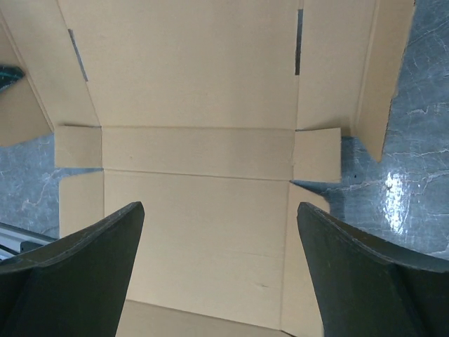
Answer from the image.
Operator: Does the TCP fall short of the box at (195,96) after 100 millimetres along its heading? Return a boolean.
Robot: True
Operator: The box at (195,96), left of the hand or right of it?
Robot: Left.
